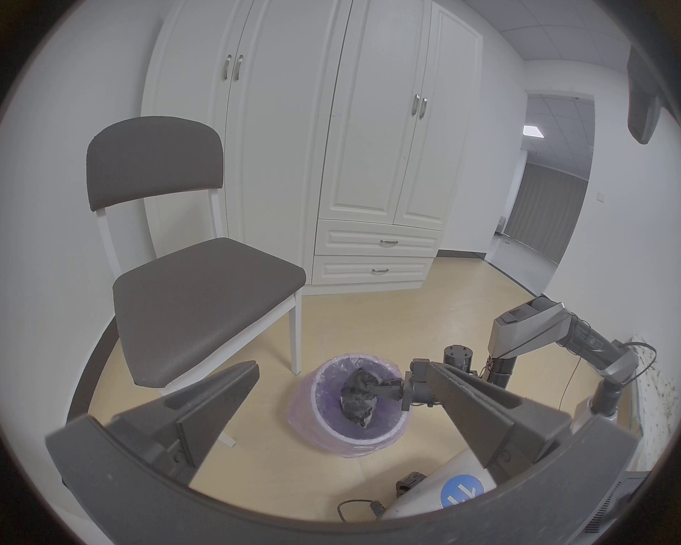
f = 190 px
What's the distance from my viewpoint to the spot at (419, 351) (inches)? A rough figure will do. 31 inches
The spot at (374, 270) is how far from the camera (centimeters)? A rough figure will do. 108 centimeters
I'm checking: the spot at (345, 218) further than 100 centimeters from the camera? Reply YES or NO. NO
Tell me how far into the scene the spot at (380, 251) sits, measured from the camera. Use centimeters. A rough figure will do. 101 centimeters
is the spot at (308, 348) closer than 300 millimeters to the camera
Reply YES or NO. NO
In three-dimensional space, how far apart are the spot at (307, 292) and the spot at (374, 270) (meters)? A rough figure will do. 0.41 meters
